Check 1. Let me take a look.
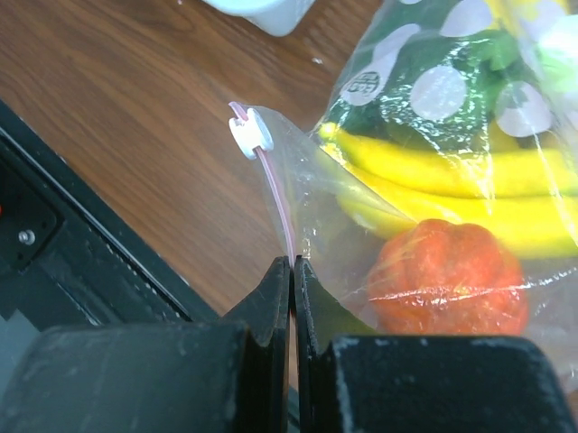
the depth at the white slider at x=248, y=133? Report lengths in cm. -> ~12.6 cm
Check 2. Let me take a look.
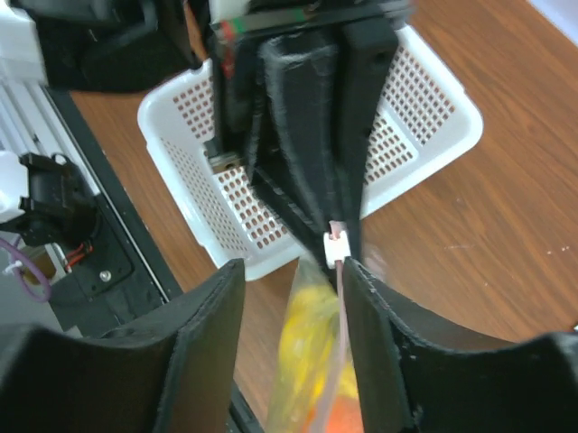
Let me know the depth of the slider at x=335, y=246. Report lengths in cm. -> ~17.0 cm
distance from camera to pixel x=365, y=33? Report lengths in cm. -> ~12.3 cm
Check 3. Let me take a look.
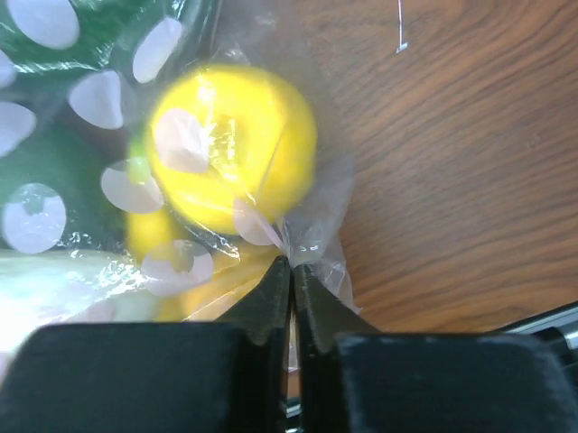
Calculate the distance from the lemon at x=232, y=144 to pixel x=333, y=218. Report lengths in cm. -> ~7.2 cm
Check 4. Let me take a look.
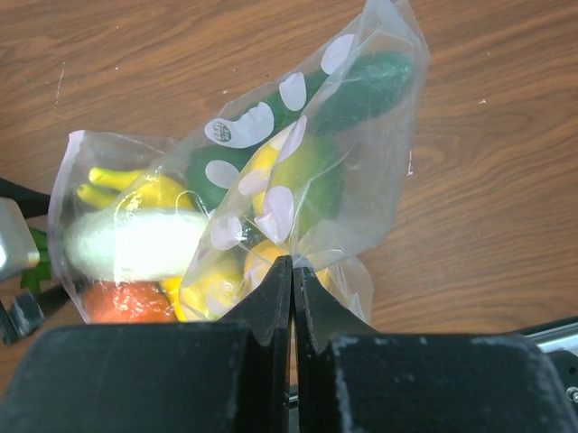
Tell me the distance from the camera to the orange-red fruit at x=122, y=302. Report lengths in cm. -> ~26.4 cm
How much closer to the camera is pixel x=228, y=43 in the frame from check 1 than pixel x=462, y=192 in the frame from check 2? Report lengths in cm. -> 16.6 cm
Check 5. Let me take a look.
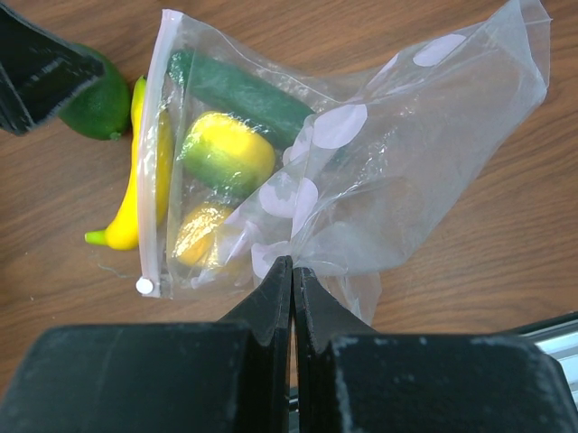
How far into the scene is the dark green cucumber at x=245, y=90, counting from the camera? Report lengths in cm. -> ~28.6 cm
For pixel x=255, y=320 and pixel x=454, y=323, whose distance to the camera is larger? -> pixel x=454, y=323
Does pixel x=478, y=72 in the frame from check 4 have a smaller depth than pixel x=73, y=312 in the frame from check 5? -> yes
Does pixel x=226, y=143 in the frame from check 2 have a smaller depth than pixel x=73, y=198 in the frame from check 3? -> no
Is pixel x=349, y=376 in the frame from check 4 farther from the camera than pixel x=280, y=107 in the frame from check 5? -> no
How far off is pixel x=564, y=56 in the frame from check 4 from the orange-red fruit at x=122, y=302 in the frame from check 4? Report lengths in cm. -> ~41.6 cm
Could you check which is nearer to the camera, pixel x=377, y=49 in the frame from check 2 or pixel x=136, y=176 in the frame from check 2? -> pixel x=377, y=49 in the frame from check 2
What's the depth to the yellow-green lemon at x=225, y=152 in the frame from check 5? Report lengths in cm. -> ~27.4 cm
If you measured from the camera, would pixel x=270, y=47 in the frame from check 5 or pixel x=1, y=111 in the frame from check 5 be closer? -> pixel x=1, y=111 in the frame from check 5
